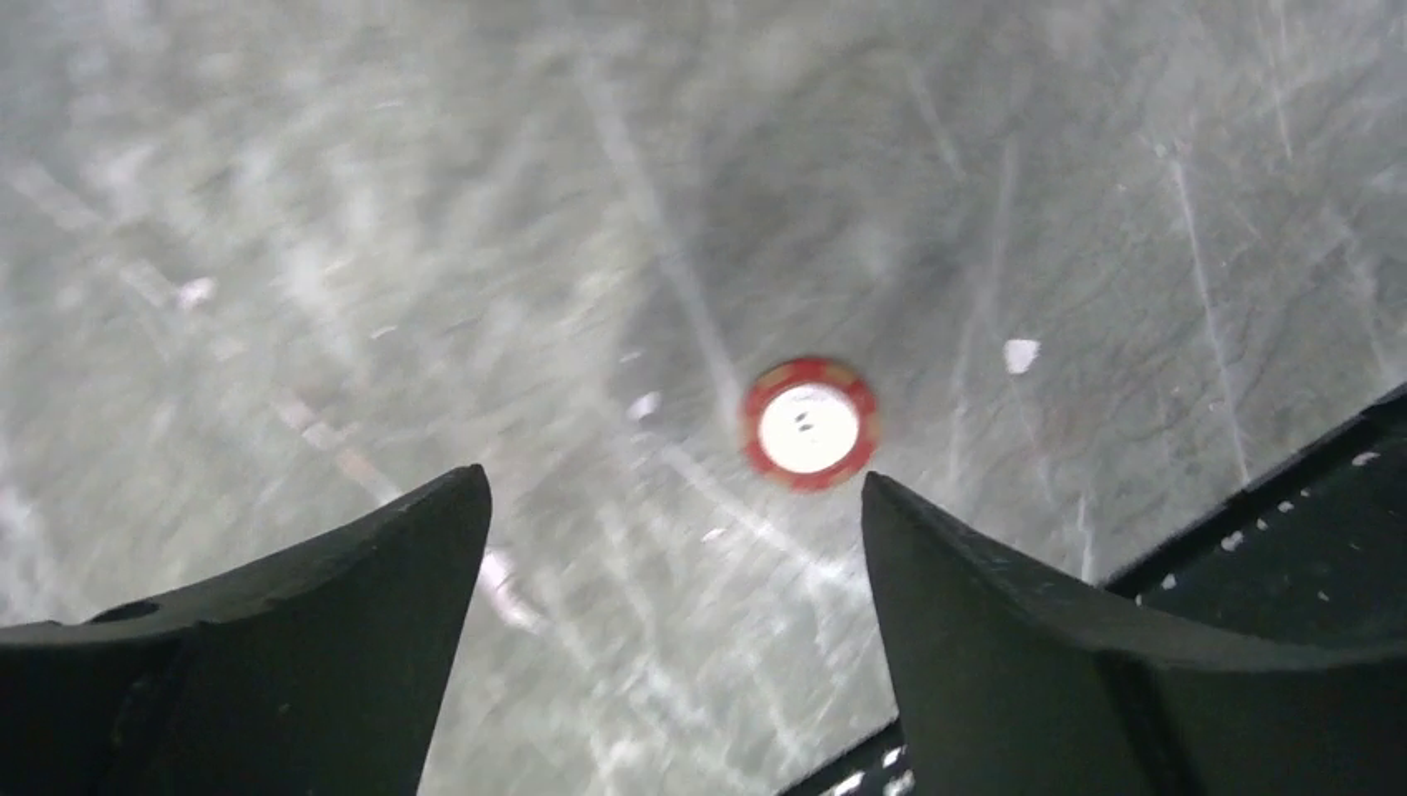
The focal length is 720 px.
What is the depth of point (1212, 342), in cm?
18.8
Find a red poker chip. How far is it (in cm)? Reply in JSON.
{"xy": [808, 405], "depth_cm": 20.7}
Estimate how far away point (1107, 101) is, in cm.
17.3
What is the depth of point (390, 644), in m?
0.104
